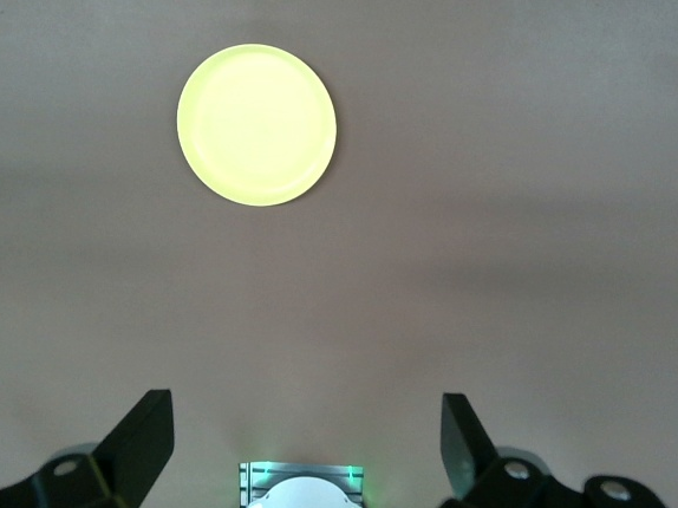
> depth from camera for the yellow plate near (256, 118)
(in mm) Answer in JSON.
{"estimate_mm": 545}
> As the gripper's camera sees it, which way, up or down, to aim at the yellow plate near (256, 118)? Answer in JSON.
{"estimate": "up"}
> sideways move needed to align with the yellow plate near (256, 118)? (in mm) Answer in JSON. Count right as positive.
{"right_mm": -87}
